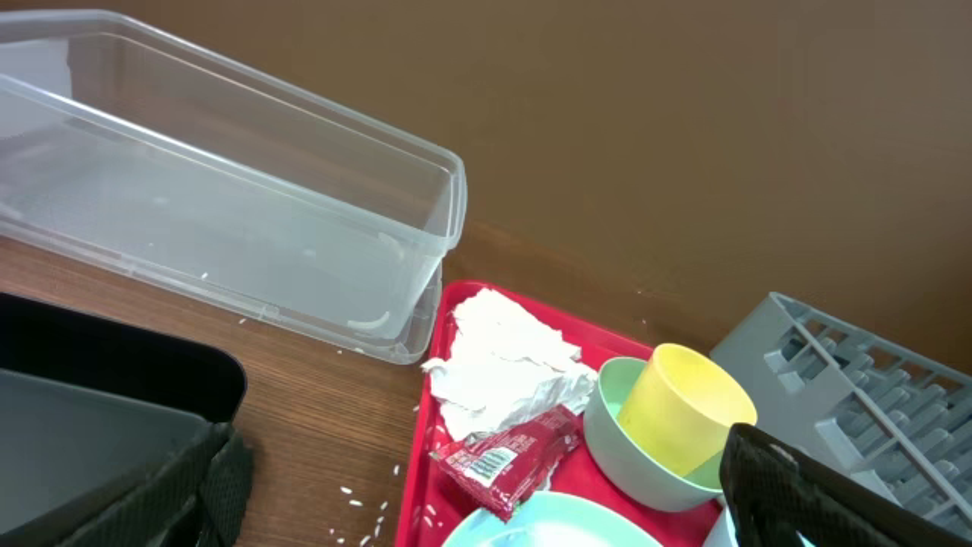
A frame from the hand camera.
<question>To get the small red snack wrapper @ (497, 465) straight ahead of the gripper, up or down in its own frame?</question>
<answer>Down</answer>
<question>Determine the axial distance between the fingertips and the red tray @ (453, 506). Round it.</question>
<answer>12cm</answer>
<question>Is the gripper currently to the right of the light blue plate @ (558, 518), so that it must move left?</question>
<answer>No</answer>
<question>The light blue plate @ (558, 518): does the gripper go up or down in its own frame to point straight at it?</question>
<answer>Down</answer>
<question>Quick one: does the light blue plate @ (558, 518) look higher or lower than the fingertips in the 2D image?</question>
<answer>Lower</answer>
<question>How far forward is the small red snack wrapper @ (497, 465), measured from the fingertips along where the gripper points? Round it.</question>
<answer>13cm</answer>
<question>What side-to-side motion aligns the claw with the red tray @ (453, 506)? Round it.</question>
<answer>Left: 2cm</answer>
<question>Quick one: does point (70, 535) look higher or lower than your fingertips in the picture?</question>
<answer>Lower</answer>
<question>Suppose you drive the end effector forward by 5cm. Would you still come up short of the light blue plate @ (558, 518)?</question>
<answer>Yes</answer>
